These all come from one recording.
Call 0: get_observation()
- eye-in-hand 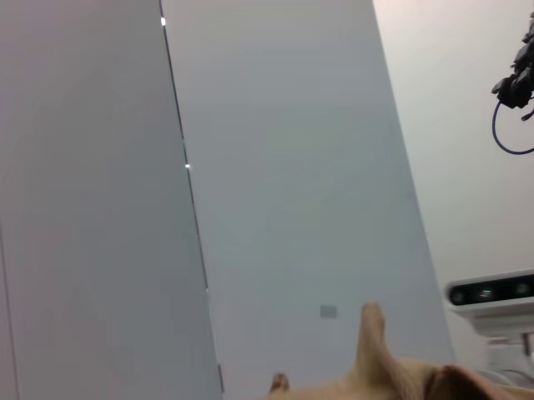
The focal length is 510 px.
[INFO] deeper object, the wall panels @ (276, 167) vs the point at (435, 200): The point at (435, 200).
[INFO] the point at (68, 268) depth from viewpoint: 580 mm.
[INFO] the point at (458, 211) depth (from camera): 1421 mm.
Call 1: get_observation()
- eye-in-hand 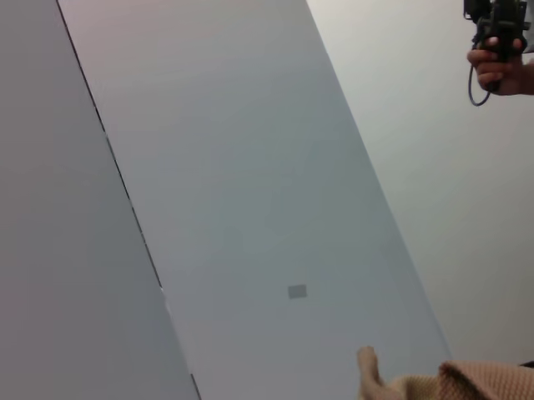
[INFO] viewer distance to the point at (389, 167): 1352 mm.
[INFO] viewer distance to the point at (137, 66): 838 mm.
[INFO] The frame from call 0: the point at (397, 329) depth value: 888 mm.
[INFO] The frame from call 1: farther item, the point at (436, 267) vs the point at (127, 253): The point at (436, 267).
